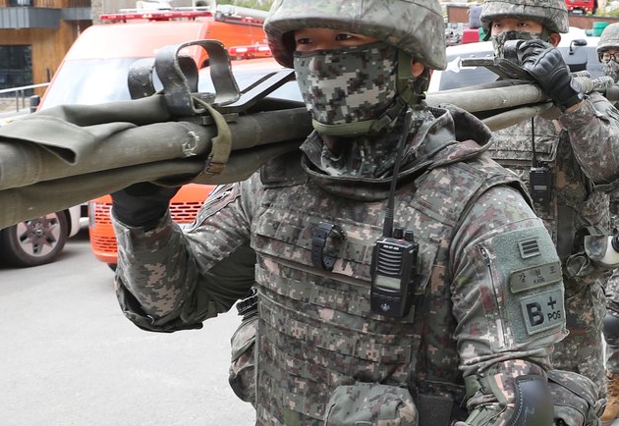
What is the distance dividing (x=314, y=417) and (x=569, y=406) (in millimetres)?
583

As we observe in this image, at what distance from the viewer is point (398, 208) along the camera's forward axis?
2155 millimetres

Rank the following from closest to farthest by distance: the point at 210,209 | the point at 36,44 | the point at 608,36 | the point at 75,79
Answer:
the point at 210,209 < the point at 608,36 < the point at 75,79 < the point at 36,44

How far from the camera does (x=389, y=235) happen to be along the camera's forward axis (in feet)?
6.94

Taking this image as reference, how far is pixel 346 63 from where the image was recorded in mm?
2191

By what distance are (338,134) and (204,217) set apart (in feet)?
1.81

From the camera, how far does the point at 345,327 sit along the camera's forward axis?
2.17 m

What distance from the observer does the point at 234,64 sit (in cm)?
1006

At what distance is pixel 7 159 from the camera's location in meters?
1.74

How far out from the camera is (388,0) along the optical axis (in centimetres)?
216

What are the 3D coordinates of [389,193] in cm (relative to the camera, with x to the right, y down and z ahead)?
(18, -4, 217)

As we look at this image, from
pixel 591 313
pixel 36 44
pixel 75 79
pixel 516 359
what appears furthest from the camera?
pixel 36 44

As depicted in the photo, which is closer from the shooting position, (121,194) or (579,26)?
(121,194)

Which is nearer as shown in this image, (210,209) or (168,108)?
(168,108)

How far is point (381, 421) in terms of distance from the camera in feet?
6.67

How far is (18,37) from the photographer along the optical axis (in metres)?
36.6

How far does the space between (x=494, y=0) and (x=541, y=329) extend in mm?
2585

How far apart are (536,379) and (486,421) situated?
142 millimetres

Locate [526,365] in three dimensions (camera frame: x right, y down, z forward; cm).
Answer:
(45, 32, 195)

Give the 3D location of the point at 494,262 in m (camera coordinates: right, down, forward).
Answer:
(0.39, 0.11, 2.00)

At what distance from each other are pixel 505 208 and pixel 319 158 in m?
0.48

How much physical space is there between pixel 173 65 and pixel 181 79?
0.03m

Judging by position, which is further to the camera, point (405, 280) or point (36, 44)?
point (36, 44)
